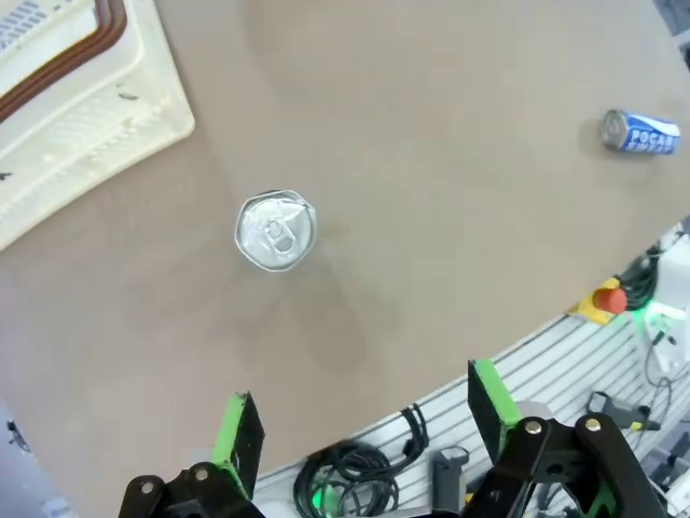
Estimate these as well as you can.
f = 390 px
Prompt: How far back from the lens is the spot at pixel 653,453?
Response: About 667 millimetres.

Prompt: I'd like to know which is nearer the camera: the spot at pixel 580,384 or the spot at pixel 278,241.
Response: It looks like the spot at pixel 278,241 is nearer.

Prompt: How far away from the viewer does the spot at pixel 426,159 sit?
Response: Somewhere near 402 millimetres.

